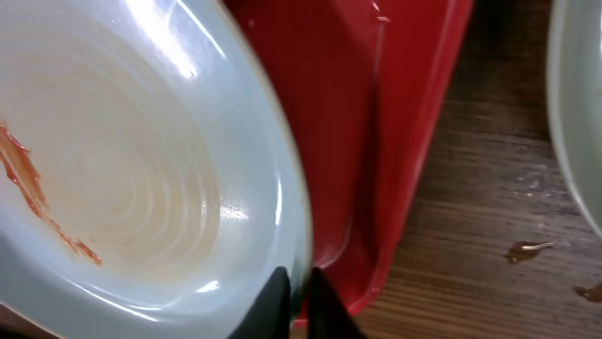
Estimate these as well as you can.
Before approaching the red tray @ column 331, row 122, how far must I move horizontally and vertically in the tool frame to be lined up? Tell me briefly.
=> It's 10mm to the right and 45mm up.
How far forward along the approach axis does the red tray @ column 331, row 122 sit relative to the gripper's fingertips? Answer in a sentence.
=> Along where the gripper points, the separation between its tips and the red tray @ column 331, row 122 is 17mm.
